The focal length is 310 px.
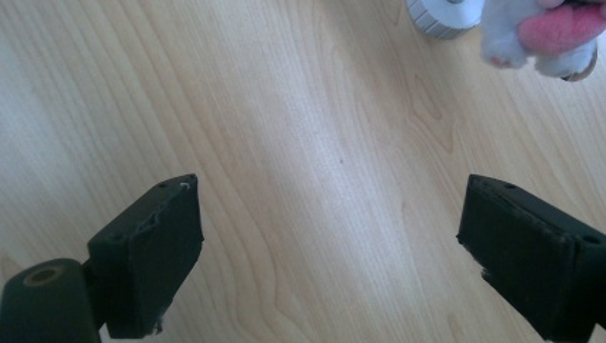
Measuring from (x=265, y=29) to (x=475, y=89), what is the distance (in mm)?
158

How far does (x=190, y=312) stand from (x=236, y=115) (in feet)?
0.420

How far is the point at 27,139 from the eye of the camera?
0.178 m

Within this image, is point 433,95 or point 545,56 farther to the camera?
point 433,95

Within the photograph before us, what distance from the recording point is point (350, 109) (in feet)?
0.696

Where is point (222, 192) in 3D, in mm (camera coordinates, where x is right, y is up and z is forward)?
(-50, -13, 197)

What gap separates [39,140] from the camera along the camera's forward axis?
17.9 cm

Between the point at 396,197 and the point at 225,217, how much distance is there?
0.385 ft

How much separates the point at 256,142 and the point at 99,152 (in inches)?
3.70

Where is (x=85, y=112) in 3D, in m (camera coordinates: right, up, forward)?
(-0.129, 0.036, 0.184)

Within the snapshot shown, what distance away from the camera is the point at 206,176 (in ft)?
0.642

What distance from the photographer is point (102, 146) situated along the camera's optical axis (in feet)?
0.608

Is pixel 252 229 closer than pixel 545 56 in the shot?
No

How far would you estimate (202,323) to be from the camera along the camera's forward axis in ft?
0.641

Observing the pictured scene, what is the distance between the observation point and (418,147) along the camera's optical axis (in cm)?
22.0

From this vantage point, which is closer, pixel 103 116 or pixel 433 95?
pixel 103 116

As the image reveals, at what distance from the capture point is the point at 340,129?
0.211 metres
